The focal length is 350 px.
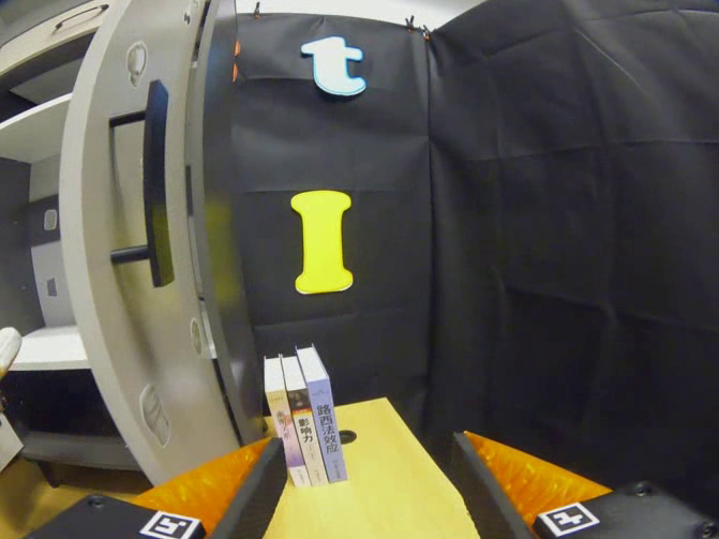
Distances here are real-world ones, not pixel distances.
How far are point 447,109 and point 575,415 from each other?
101.3 cm

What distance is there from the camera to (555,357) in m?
0.67

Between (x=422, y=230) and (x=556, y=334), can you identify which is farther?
(x=422, y=230)

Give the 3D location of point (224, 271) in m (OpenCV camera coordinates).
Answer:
(-0.204, 0.002, 0.491)

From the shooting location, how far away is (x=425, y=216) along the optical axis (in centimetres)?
102.7

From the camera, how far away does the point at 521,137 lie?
713mm

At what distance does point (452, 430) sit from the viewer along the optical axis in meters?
0.98

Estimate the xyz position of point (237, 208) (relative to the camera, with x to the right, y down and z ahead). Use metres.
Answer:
(-0.300, -0.174, 0.797)

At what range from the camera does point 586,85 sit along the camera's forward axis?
517 millimetres

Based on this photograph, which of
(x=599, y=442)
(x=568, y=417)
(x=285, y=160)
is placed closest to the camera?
(x=599, y=442)

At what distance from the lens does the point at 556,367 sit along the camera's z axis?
26.12 inches

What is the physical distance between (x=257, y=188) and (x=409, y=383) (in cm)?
83.0

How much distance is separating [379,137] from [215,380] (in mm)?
858

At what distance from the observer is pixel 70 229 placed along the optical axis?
0.12 meters

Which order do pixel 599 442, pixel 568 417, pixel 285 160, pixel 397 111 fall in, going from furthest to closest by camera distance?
1. pixel 397 111
2. pixel 285 160
3. pixel 568 417
4. pixel 599 442

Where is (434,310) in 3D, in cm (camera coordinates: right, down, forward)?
(23.7, 14.4, 105.7)

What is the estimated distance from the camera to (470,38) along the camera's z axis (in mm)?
785

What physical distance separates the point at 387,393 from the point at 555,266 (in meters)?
0.69

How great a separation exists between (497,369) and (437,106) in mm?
910

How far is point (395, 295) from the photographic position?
1011 millimetres

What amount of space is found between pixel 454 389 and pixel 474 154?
2.592 ft

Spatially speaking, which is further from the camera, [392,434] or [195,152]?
[392,434]

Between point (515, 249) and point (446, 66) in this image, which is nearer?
point (515, 249)
